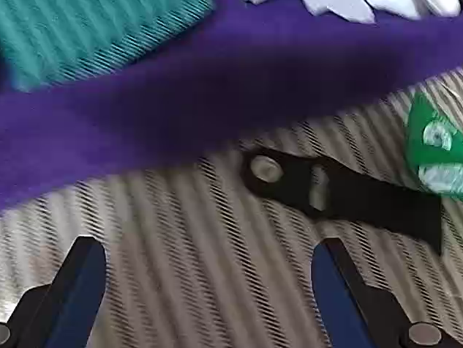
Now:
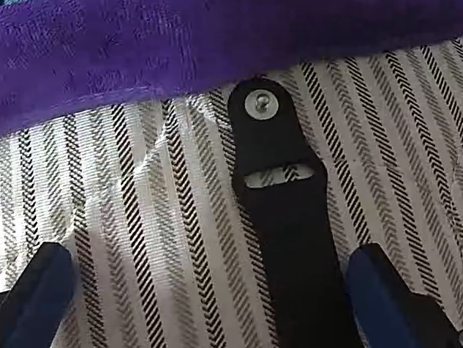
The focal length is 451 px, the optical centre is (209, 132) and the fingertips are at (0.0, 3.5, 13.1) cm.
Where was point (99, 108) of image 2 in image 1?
[108, 175]
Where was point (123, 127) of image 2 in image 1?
[132, 190]
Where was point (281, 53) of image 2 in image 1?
[251, 122]
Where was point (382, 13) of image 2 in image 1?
[329, 83]
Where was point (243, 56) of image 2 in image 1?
[223, 127]
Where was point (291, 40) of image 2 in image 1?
[260, 111]
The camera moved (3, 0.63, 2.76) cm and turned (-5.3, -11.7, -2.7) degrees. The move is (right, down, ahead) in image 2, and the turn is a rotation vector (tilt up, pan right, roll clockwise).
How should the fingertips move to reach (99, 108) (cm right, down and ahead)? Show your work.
Match in image 1: (108, 175)
Lens distortion: small
Corrected for the turn = (108, 175) rotated by (5.3, 11.7, 2.7) degrees = (201, 130)
Shift in x = 201 - 99 = 102 px
Pixels from centre = 201 - 209 = -8 px
Depth = (focal length * move right - pixels from centre * move ahead) / shift = (451 * 3 - (-8) * 2.76) / 102 = (1353 - (-22.08)) / 102 = 1375.08 / 102 = 13.5 cm
Right of the camera = (x - centre x) * depth / focal length = (99 - 209) * 13.5 / 451 = -3.3 cm
Down from the camera = (y - centre y) * depth / focal length = (108 - 132) * 13.5 / 451 = -0.7 cm
Offset = (right, down, depth) - fingertips = (-3.3, -0.7, 13.5) - (0.0, 3.5, 13.1) = (-3.3, -4.2, 0.4) cm
Between the fingers? no
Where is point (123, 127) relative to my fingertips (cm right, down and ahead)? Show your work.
Match in image 1: (132, 190)
Lens distortion: small
Corrected for the turn = (132, 190) rotated by (5.3, 11.7, 2.7) degrees = (223, 146)
Shift in x = 223 - 123 = 100 px
Pixels from centre = 223 - 209 = 14 px
Depth = (focal length * move right - pixels from centre * move ahead) / shift = (451 * 3 - 14 * 2.76) / 100 = (1353 - 38.64) / 100 = 1314.36 / 100 = 13.1 cm
Right of the camera = (x - centre x) * depth / focal length = (123 - 209) * 13.1 / 451 = -2.5 cm
Down from the camera = (y - centre y) * depth / focal length = (127 - 132) * 13.1 / 451 = -0.1 cm
Offset = (right, down, depth) - fingertips = (-2.5, -0.1, 13.1) - (0.0, 3.5, 13.1) = (-2.5, -3.6, 0.0) cm
Between the fingers? no
